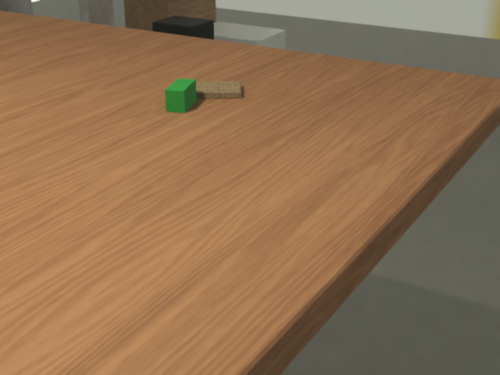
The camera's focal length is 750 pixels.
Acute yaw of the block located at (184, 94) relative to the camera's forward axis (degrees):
13
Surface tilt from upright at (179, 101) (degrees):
0
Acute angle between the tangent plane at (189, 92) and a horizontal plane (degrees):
89
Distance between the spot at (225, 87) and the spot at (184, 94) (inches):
3.0
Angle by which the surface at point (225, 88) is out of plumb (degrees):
89
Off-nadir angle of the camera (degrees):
66
